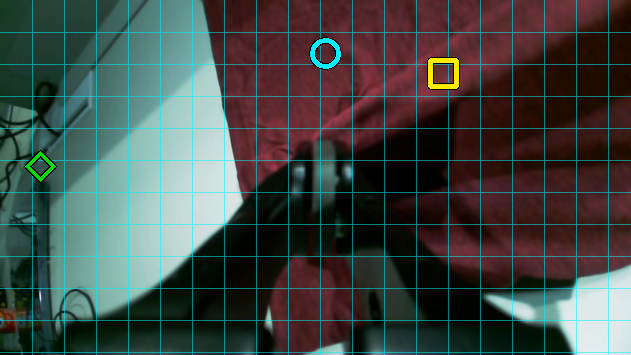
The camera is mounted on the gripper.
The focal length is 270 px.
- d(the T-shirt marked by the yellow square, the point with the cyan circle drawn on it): 3.6 inches.
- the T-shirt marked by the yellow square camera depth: 5.4 inches.
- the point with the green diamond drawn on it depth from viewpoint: 20.2 inches.
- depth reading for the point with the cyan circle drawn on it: 7.6 inches.
